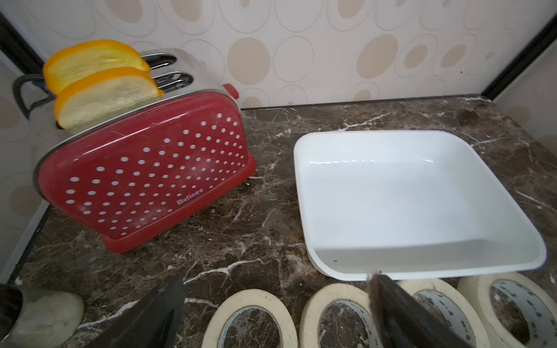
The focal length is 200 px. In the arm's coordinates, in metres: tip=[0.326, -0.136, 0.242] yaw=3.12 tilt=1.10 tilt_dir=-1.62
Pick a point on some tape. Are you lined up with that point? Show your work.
Tape: at (250, 299)
Where the gripper would land if lowered straight down: (269, 311)
Gap right in the picture ≈ -0.025 m
Gap up in the picture ≈ 0.012 m
Picture right, in the arm's axes = (cos(yaw), sin(yaw)) = (cos(3.12), sin(3.12)) = (-1.000, 0.022)
Picture up, in the arm's axes = (-sin(yaw), cos(yaw)) = (-0.022, -1.000)
Move = gap right * picture right + gap up * picture up = -0.025 * (-1.000, 0.022) + 0.012 * (-0.022, -1.000) = (0.025, -0.013) m
Target = tip + move = (0.326, -0.136) + (0.025, -0.013) = (0.351, -0.149) m
Distance to move = sqrt(0.025^2 + (-0.013)^2) = 0.028 m
Lined up (within 0.02 m)? 0.028 >= 0.02, so no
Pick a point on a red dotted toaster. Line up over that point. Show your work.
Red dotted toaster: at (144, 166)
Where the gripper would land if lowered straight down: (269, 311)
Gap right in the picture ≈ -0.157 m
Gap up in the picture ≈ 0.134 m
Picture right, in the arm's axes = (cos(yaw), sin(yaw)) = (cos(3.12), sin(3.12)) = (-1.000, 0.022)
Picture up, in the arm's axes = (-sin(yaw), cos(yaw)) = (-0.022, -1.000)
Move = gap right * picture right + gap up * picture up = -0.157 * (-1.000, 0.022) + 0.134 * (-0.022, -1.000) = (0.154, -0.137) m
Target = tip + move = (0.326, -0.136) + (0.154, -0.137) = (0.480, -0.273) m
Distance to move = sqrt(0.154^2 + (-0.137)^2) = 0.206 m
Lined up before the move (within 0.02 m)? 0.206 >= 0.02, so no
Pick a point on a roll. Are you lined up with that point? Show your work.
Roll: at (459, 313)
Where the gripper would land if lowered straight down: (269, 311)
Gap right in the picture ≈ 0.260 m
Gap up in the picture ≈ -0.003 m
Picture right, in the arm's axes = (cos(yaw), sin(yaw)) = (cos(3.12), sin(3.12)) = (-1.000, 0.022)
Picture up, in the arm's axes = (-sin(yaw), cos(yaw)) = (-0.022, -1.000)
Move = gap right * picture right + gap up * picture up = 0.260 * (-1.000, 0.022) + (-0.003) * (-0.022, -1.000) = (-0.260, 0.009) m
Target = tip + move = (0.326, -0.136) + (-0.260, 0.009) = (0.066, -0.127) m
Distance to move = sqrt((-0.260)^2 + 0.009^2) = 0.260 m
Lined up (within 0.02 m)? 0.260 >= 0.02, so no
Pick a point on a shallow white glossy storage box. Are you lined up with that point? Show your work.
Shallow white glossy storage box: at (409, 210)
Where the gripper would land if lowered straight down: (269, 311)
Gap right in the picture ≈ 0.269 m
Gap up in the picture ≈ 0.153 m
Picture right, in the arm's axes = (cos(yaw), sin(yaw)) = (cos(3.12), sin(3.12)) = (-1.000, 0.022)
Picture up, in the arm's axes = (-sin(yaw), cos(yaw)) = (-0.022, -1.000)
Move = gap right * picture right + gap up * picture up = 0.269 * (-1.000, 0.022) + 0.153 * (-0.022, -1.000) = (-0.272, -0.147) m
Target = tip + move = (0.326, -0.136) + (-0.272, -0.147) = (0.054, -0.283) m
Distance to move = sqrt((-0.272)^2 + (-0.147)^2) = 0.309 m
Lined up (within 0.02 m)? 0.309 >= 0.02, so no
